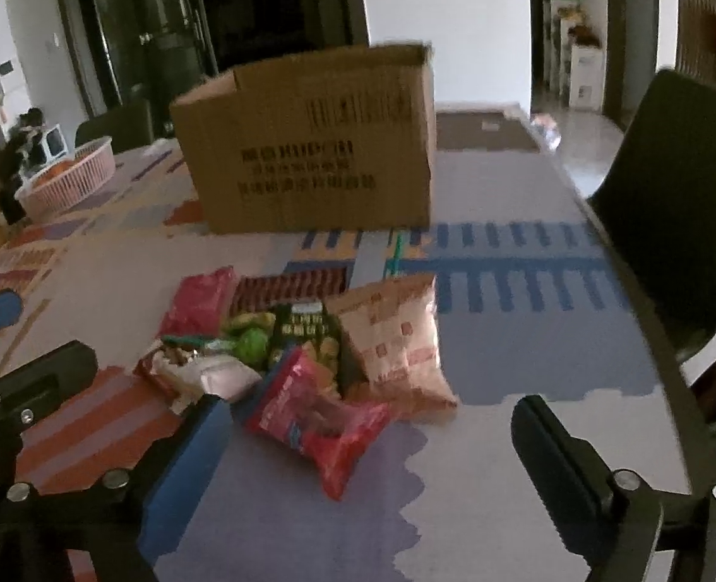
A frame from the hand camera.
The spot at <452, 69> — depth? 1253 millimeters
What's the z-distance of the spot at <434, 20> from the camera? 1136 millimeters
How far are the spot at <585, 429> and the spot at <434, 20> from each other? 1424 millimeters
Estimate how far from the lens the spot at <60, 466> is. 204 millimeters
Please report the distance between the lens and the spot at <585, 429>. 185 millimeters
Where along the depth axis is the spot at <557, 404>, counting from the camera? 202 millimeters
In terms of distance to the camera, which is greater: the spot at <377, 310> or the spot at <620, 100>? The spot at <620, 100>
